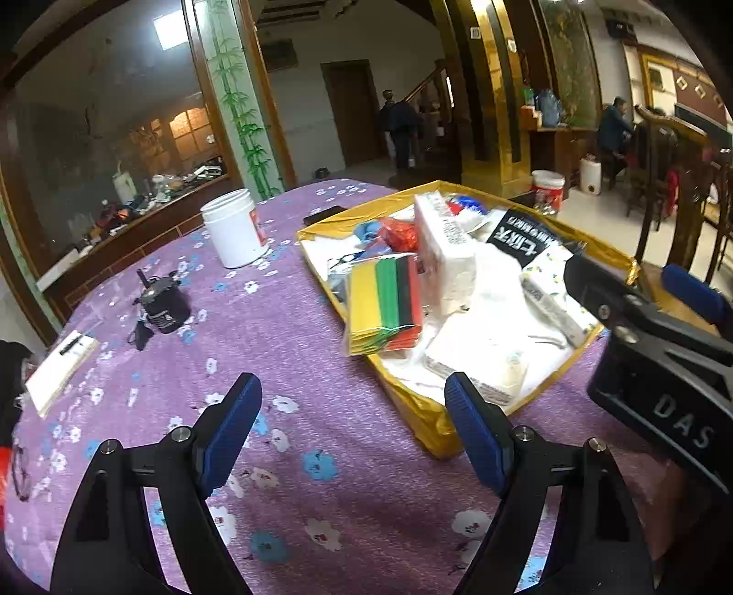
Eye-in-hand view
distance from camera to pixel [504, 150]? about 159.1cm
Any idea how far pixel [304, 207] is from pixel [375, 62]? about 506.4cm
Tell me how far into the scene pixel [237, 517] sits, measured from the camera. about 12.3cm
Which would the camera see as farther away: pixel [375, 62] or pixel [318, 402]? pixel [375, 62]
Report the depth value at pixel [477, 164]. about 182.5cm
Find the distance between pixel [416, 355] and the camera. about 18.0cm
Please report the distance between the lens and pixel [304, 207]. about 58.8cm
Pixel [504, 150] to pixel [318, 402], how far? about 211.5cm
